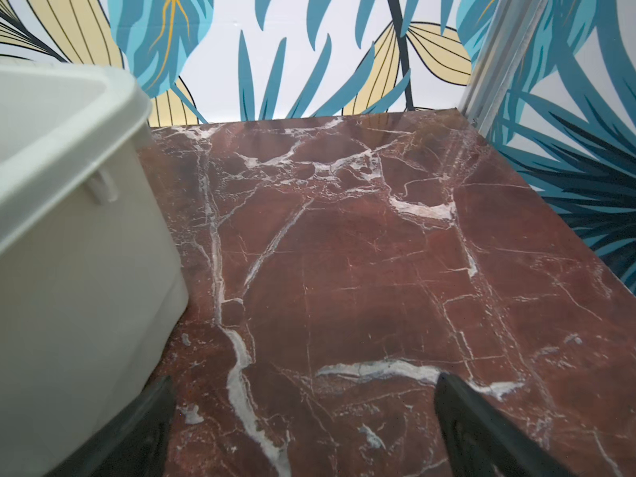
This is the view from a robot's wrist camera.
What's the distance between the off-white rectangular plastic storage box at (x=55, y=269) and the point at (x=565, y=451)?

25.9 cm.

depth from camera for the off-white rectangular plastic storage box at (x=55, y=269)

8.7 cm.

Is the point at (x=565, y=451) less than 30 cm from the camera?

Yes.

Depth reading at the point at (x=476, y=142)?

35.4 cm.

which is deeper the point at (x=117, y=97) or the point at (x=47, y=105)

The point at (x=47, y=105).

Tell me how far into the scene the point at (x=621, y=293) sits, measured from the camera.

22.2 cm.

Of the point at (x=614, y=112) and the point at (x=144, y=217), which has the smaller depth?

The point at (x=144, y=217).

